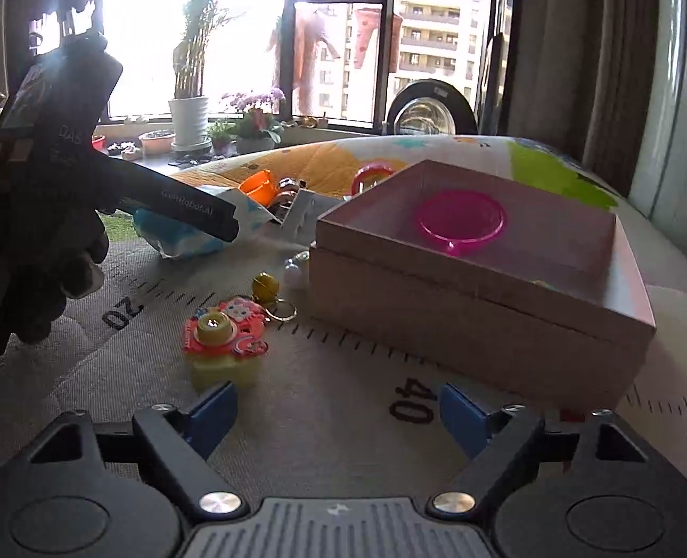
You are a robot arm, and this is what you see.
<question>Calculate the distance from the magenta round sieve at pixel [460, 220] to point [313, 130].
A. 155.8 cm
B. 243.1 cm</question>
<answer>B</answer>
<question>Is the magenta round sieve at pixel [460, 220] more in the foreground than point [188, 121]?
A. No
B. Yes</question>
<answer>B</answer>
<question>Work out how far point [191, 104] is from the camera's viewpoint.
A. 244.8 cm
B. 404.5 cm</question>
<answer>A</answer>
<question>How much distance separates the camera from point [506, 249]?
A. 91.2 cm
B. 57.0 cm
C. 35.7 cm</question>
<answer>C</answer>
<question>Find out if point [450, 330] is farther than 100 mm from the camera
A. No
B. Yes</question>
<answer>B</answer>
